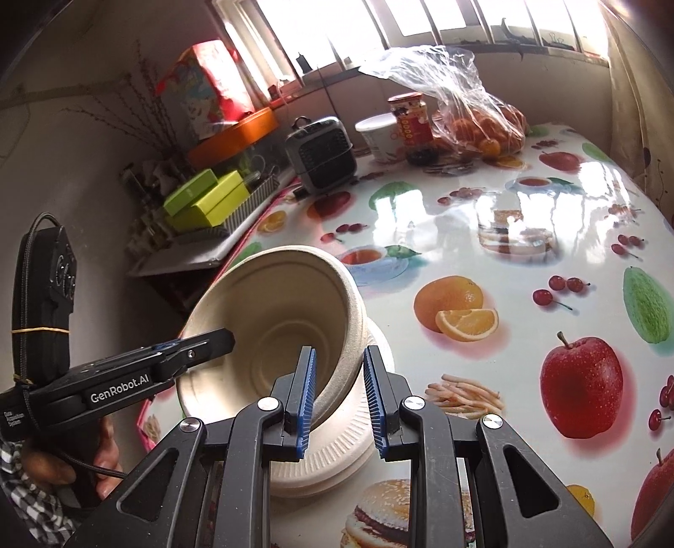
- bowl position in the image: x=274, y=321
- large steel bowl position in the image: No large steel bowl in view.
- distant one of the point at x=396, y=399, the point at x=466, y=117: The point at x=466, y=117.
- sensor-to-point at x=456, y=238 distance: 268 millimetres.
